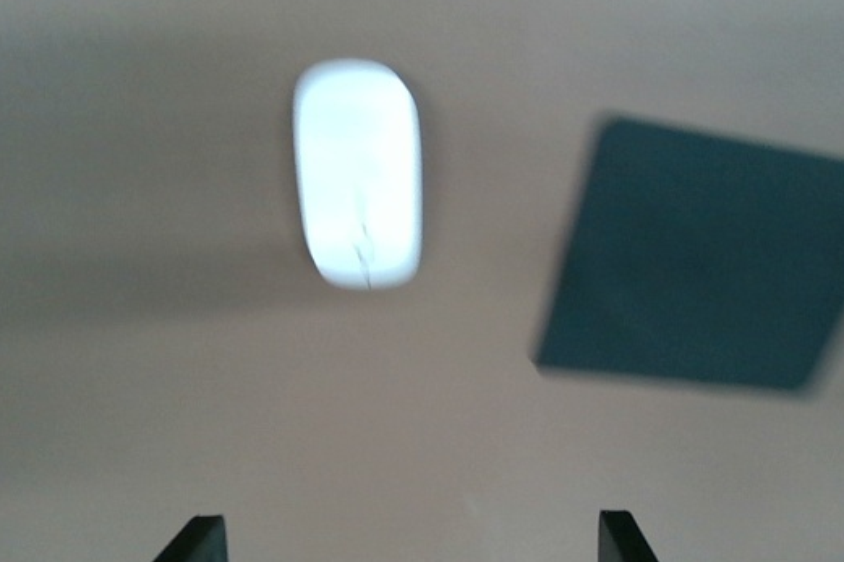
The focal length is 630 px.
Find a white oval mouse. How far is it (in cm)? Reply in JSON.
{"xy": [355, 110], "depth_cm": 30.8}
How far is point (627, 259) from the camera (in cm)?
37.2
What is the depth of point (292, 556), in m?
0.438
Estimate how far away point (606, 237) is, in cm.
36.5
